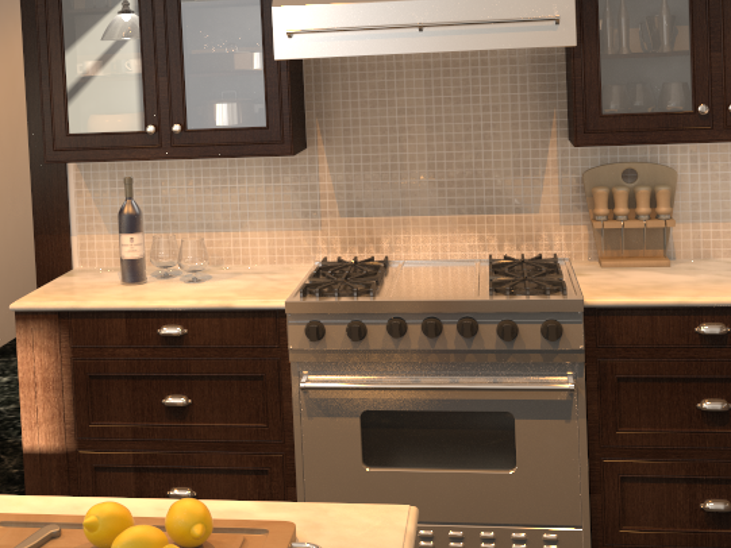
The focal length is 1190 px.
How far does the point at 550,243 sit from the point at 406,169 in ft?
1.88

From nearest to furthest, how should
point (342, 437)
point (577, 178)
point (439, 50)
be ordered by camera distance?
point (439, 50) → point (342, 437) → point (577, 178)

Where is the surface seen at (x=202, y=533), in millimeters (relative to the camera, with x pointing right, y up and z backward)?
(-253, -396, -1890)

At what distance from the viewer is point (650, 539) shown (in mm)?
3870

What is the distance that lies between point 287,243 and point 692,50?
157 centimetres

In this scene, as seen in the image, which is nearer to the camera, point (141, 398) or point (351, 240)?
point (141, 398)

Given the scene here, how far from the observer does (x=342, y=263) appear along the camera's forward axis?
4.25 metres

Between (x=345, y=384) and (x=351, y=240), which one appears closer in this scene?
(x=345, y=384)

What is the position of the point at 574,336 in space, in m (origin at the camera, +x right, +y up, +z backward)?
(0.63, -0.18, -3.72)

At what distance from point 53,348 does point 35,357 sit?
0.07 meters

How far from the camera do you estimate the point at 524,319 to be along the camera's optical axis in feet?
12.2

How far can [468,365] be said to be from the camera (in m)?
3.81

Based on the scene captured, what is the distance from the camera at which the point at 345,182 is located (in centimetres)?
437

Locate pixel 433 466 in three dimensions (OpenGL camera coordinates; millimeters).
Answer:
(207, -596, -3898)

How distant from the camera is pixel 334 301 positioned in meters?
3.76

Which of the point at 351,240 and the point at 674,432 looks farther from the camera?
the point at 351,240

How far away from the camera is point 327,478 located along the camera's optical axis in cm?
393

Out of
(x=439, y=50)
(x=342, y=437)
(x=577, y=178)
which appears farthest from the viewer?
(x=577, y=178)

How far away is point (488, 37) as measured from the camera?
143 inches

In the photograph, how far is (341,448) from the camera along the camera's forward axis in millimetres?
3902

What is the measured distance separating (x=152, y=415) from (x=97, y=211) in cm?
91

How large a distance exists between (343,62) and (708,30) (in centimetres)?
125

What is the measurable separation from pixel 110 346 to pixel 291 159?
97cm
